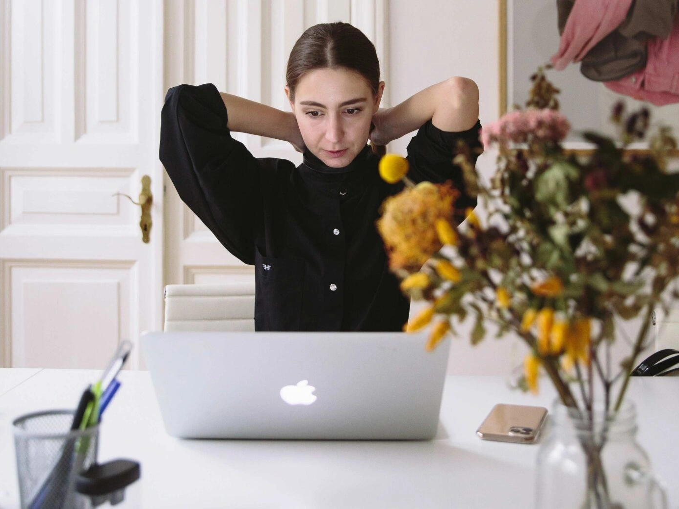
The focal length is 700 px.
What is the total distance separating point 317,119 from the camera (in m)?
1.41

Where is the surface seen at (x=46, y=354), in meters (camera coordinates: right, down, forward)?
(-1.13, 0.39, 2.73)

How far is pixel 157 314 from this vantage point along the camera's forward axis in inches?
105

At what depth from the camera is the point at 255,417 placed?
94cm

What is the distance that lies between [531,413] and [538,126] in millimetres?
672

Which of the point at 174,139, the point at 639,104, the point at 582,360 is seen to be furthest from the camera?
the point at 639,104

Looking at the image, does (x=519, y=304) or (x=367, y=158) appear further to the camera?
(x=367, y=158)

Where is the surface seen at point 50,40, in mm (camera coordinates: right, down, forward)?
(-1095, -811, 2675)

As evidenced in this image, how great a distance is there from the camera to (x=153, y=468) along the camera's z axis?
34.9 inches

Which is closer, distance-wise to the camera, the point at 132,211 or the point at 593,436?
the point at 593,436

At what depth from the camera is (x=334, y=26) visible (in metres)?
1.49

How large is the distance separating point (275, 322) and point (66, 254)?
1.45 metres

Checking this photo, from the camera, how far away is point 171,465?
0.90 meters

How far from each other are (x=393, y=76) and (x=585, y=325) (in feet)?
7.26

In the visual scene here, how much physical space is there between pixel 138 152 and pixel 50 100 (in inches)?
15.8

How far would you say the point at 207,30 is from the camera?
103 inches

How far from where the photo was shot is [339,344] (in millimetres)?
857

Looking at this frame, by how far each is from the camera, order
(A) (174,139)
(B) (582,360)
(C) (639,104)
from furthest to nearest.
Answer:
(C) (639,104)
(A) (174,139)
(B) (582,360)

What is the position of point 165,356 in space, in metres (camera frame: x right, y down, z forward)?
(-0.22, 0.13, 0.88)

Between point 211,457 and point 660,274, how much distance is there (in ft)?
2.07

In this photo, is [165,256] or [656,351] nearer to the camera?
[656,351]

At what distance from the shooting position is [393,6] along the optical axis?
258cm

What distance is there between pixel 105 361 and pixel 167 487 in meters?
2.03
